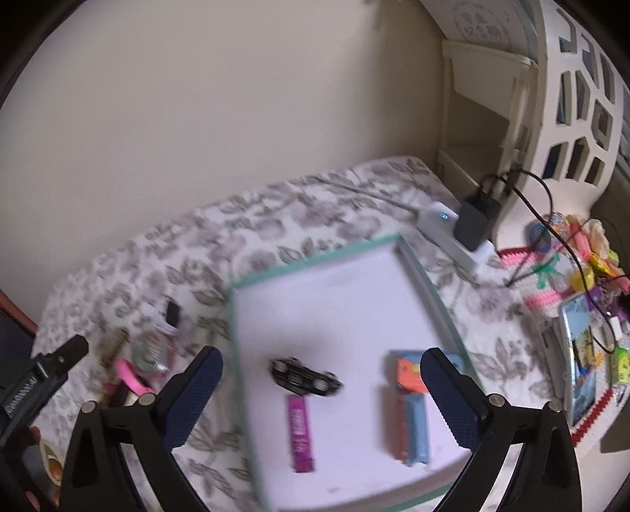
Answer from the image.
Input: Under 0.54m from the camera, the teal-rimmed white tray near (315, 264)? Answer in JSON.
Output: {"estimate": true}
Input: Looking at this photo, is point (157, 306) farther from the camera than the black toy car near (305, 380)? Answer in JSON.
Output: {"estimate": true}
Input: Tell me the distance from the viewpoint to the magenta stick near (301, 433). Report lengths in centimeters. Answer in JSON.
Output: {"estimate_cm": 20.0}
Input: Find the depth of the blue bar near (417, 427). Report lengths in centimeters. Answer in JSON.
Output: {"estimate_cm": 16.0}
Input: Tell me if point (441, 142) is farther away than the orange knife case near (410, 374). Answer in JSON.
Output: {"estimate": true}
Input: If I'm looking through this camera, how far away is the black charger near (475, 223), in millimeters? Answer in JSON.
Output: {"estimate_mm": 234}
